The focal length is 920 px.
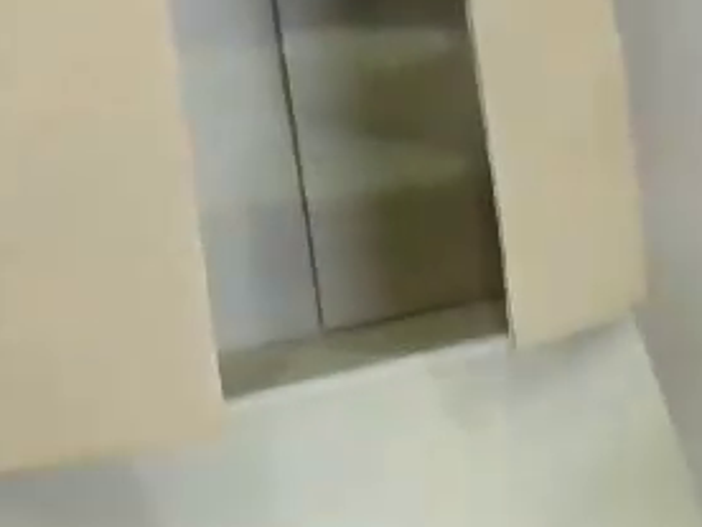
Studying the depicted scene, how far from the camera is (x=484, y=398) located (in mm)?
366

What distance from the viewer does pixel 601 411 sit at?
0.392m

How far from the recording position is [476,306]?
0.458 metres

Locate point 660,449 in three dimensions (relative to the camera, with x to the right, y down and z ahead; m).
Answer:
(0.145, 0.081, 0.406)

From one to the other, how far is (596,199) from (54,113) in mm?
222

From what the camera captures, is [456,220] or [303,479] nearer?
[303,479]

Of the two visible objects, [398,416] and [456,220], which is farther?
[456,220]

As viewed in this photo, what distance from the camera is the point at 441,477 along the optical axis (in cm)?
35.2

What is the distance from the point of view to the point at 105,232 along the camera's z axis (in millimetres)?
268

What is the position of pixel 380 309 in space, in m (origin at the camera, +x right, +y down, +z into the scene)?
(0.015, 0.022, 0.454)

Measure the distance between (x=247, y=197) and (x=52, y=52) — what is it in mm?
165

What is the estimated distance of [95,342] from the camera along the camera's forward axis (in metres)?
0.266

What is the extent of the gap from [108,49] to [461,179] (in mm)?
248

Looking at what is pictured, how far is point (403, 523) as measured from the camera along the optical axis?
343 millimetres

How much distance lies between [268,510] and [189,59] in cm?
20.3

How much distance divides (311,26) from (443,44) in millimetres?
76

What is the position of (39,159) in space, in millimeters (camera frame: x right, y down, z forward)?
(-91, -33, 263)

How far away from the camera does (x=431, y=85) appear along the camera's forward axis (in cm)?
47.3

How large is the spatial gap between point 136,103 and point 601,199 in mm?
203

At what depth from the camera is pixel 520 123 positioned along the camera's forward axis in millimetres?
350
